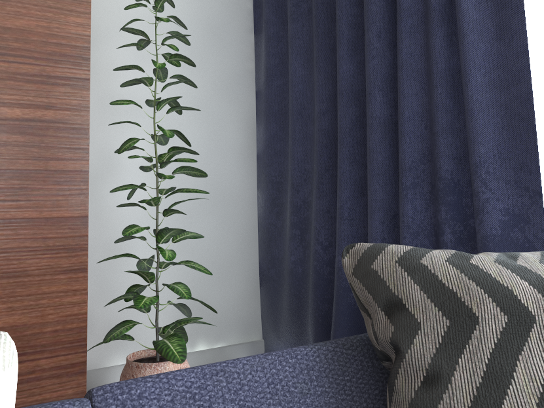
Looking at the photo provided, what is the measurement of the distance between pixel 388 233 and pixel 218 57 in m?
1.34

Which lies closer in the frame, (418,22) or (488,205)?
(488,205)

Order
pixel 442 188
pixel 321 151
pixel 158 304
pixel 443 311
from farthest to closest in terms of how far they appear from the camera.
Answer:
pixel 321 151 → pixel 158 304 → pixel 442 188 → pixel 443 311

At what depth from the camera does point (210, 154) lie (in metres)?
2.94

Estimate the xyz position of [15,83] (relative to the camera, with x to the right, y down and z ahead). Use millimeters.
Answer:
(-665, -311, 1478)

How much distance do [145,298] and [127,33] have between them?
1.33 meters

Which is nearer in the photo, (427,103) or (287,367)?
(287,367)

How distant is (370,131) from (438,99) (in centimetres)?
33

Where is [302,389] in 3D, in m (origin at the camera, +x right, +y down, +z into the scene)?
(0.04, 0.25, 0.83)

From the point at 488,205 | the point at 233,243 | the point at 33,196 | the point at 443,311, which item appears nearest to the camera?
the point at 443,311

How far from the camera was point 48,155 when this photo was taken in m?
1.52

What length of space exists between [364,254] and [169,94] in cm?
210

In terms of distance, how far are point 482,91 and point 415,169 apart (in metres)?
0.39

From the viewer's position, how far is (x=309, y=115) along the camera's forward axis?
271cm

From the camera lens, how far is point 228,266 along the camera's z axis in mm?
3000

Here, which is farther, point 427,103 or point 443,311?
point 427,103

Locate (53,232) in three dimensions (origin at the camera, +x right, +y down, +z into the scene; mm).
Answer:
(-571, 74, 1535)

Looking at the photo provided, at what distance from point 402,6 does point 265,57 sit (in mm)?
984

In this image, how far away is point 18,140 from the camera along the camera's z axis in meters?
1.49

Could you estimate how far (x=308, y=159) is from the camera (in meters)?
2.72

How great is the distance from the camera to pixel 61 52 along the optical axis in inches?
60.6

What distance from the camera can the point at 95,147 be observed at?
2628 millimetres

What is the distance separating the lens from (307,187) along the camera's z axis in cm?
274
